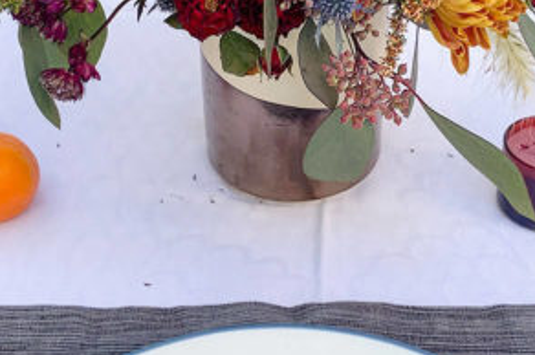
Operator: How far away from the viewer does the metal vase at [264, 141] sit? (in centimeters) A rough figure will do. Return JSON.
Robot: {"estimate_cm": 81}
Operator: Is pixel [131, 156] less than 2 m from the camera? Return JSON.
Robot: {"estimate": true}
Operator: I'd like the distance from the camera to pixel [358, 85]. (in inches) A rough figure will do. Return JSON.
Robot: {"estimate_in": 27}
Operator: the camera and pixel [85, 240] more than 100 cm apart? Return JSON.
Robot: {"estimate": false}
